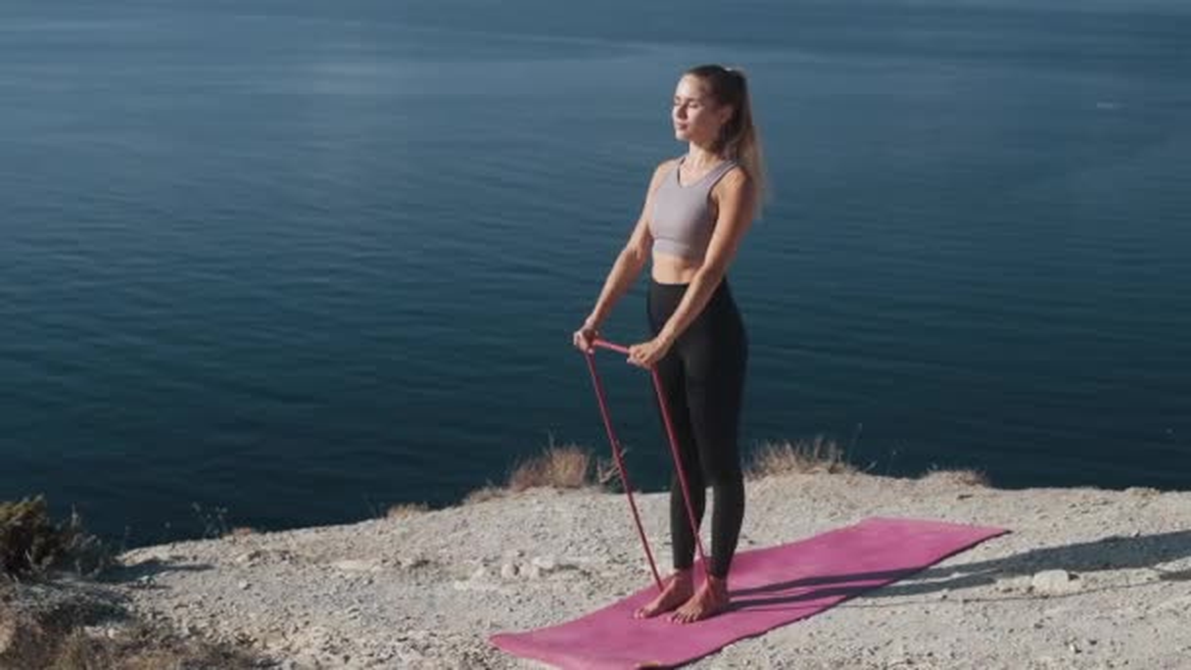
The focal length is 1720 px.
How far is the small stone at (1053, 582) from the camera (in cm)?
698.0
